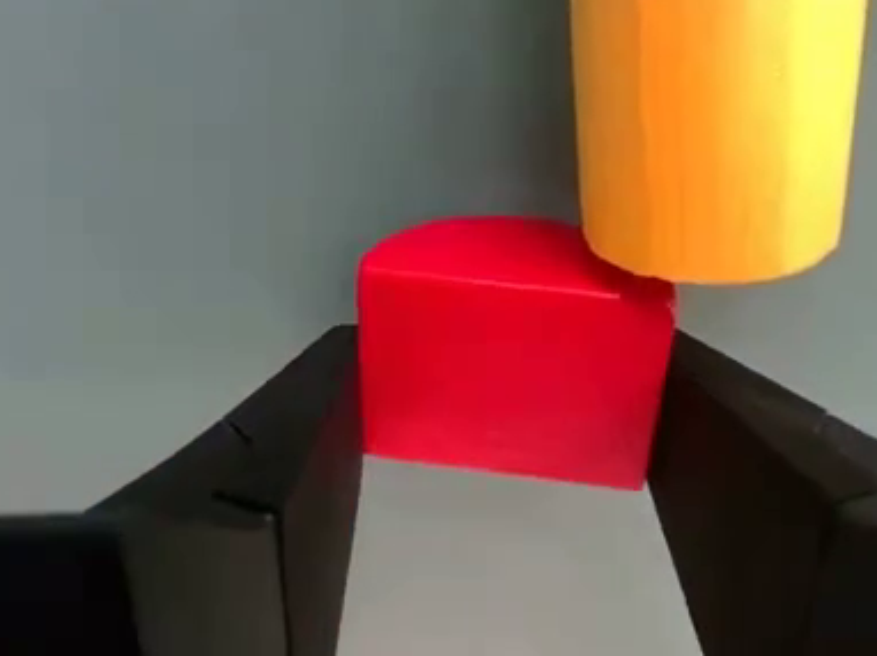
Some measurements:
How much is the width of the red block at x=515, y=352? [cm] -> 3.8 cm
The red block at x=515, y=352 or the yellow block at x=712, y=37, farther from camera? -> The red block
